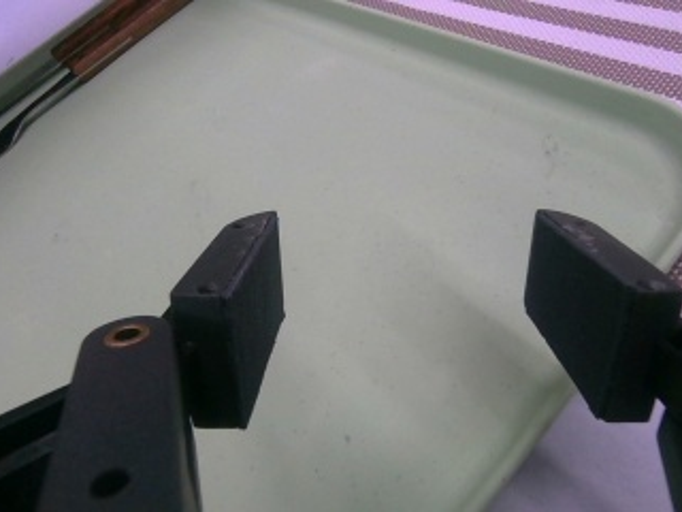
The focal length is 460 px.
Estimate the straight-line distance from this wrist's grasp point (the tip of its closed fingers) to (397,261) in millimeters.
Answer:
44

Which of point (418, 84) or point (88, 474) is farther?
point (418, 84)

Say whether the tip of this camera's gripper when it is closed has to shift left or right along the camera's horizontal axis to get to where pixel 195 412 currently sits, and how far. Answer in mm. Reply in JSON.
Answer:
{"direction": "left", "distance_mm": 41}

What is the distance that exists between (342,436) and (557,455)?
0.057 m

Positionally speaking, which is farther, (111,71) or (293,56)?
(111,71)

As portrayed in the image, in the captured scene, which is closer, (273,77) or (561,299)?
(561,299)

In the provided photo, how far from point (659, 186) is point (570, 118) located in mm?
41

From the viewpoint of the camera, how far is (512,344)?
127 mm

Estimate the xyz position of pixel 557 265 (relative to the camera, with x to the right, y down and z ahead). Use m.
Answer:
(0.044, 0.002, 0.091)

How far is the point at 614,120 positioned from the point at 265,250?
0.131 meters

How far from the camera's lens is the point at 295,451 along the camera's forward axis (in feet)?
0.437

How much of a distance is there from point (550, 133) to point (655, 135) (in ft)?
0.107

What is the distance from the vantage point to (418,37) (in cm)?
20.4

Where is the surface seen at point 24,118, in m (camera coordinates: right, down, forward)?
(-0.194, -0.085, 0.297)

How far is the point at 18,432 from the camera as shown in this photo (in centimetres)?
6.6

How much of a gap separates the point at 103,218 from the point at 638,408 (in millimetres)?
220

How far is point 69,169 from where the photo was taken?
0.252m

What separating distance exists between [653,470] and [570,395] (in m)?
0.024

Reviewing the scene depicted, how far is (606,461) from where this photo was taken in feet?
0.353

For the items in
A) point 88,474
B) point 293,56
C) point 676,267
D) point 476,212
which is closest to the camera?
point 88,474

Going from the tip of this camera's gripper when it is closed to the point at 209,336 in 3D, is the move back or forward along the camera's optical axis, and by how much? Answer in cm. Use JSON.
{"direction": "back", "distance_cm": 3.7}

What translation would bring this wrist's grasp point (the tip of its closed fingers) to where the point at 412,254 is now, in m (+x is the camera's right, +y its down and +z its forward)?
(0.008, -0.007, 0.043)

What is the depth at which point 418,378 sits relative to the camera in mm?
132

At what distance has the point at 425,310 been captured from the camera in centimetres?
14.2

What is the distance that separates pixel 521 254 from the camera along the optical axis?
141mm

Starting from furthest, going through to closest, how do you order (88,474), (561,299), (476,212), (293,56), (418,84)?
(293,56)
(418,84)
(476,212)
(561,299)
(88,474)

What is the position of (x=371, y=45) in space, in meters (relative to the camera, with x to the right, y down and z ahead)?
(0.015, -0.101, 0.222)
